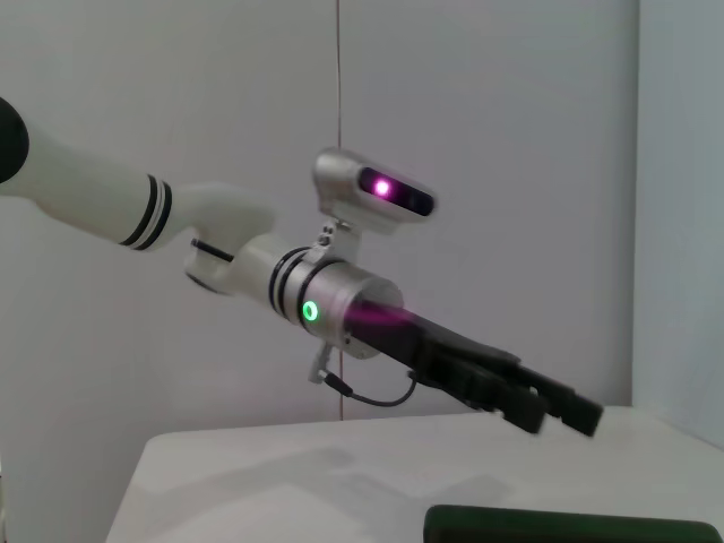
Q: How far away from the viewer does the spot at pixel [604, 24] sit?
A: 0.835 meters
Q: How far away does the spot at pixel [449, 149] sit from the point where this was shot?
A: 0.826 meters
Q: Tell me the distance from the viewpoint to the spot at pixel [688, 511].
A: 0.591 meters
